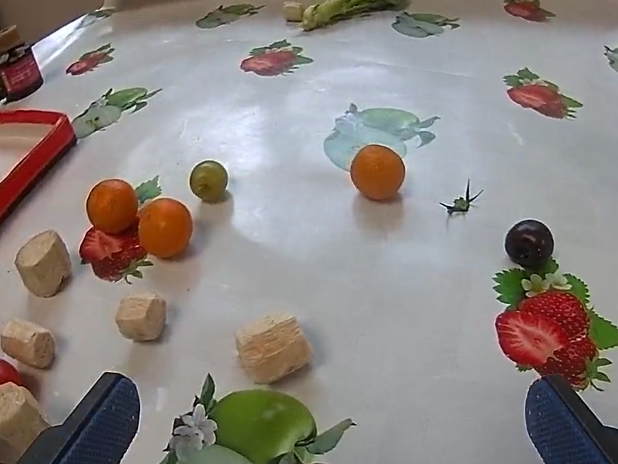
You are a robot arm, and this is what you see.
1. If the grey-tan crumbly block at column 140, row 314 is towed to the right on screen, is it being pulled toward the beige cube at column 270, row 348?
yes
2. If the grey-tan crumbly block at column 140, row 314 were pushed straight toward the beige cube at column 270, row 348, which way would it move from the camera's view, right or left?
right
